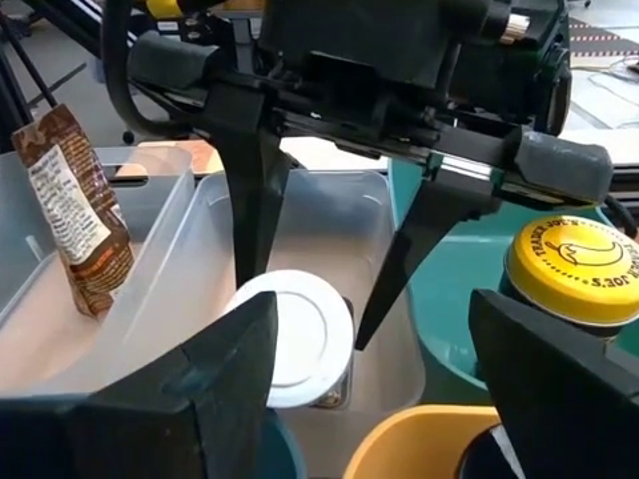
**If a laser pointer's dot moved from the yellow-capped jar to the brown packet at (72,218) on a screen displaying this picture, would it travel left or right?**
left

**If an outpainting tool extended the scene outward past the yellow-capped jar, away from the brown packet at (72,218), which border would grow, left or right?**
right

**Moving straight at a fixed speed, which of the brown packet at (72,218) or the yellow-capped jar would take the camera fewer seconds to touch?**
the yellow-capped jar

